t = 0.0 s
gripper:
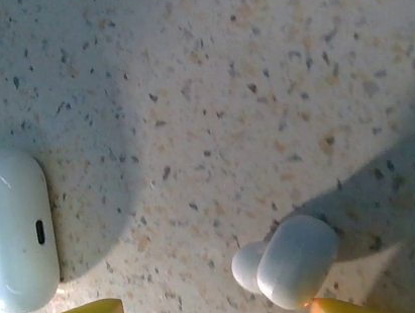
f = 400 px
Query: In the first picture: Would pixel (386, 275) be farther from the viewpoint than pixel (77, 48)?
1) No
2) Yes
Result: 1
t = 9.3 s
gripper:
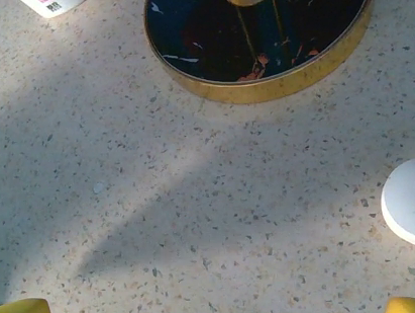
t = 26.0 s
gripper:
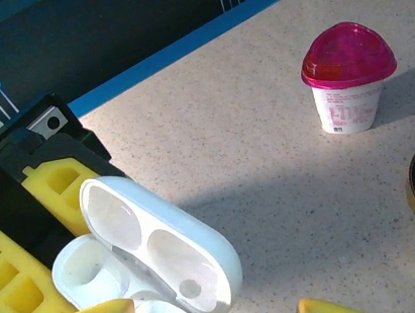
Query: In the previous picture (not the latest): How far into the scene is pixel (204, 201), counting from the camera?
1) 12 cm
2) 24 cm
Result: 2
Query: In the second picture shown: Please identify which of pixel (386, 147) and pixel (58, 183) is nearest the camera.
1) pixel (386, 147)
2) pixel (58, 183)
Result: 1
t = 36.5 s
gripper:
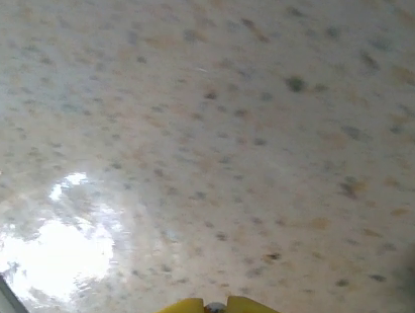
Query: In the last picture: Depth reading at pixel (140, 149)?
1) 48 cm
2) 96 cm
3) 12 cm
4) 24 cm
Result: 3
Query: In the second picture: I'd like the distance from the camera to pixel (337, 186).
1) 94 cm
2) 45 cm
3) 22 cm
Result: 3
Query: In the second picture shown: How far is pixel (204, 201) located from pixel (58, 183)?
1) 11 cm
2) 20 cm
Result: 1
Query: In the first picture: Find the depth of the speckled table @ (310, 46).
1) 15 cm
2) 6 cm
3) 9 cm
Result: 3
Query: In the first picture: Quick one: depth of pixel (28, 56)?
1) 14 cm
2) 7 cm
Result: 1
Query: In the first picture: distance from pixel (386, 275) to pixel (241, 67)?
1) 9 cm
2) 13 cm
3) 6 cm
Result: 3
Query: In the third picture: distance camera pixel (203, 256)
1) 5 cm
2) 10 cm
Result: 2
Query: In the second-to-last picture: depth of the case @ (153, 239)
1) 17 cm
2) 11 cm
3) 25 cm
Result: 2
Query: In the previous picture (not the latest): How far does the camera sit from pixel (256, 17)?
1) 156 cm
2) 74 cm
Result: 2
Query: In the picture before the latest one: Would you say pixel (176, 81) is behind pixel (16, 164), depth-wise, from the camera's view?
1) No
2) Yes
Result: 2
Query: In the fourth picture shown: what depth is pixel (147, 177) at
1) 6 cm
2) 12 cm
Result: 2
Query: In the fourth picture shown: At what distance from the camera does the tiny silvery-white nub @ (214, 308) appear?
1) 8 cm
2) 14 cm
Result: 1
